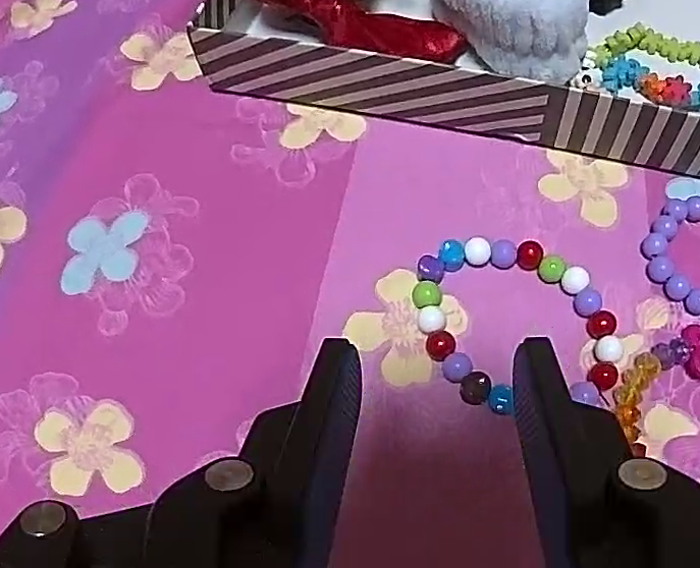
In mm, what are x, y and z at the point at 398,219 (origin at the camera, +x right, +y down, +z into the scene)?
(18, -24, 230)

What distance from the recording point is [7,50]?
29.9 centimetres

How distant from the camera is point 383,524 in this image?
0.604 ft

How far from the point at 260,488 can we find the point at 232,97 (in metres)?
0.217

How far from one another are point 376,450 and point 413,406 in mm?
19

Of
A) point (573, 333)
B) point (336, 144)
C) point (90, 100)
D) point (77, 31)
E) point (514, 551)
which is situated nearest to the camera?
point (514, 551)

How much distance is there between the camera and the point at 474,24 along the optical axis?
0.233 m

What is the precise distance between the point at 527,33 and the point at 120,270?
0.180 meters

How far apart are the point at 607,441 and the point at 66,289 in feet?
0.685

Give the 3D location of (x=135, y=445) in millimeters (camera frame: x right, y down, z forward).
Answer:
(-74, 56, 202)

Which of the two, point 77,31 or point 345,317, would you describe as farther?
point 77,31

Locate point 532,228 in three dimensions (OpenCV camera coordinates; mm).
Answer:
(67, -20, 222)

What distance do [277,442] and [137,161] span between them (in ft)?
0.640

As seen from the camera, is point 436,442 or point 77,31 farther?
point 77,31

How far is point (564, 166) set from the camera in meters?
0.233

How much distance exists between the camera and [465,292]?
0.703 feet

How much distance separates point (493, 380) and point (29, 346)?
0.568 ft

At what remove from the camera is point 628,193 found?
22.4 centimetres

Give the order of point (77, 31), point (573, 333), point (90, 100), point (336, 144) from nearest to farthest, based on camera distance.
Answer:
point (573, 333) → point (336, 144) → point (90, 100) → point (77, 31)

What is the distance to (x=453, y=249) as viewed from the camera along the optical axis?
0.214 meters

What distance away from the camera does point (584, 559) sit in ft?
0.229

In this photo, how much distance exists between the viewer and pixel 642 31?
245 mm
